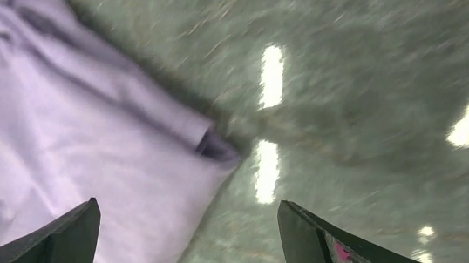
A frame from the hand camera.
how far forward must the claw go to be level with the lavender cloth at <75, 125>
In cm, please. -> about 7.8 cm
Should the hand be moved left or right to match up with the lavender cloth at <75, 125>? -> left
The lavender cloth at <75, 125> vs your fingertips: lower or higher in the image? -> higher
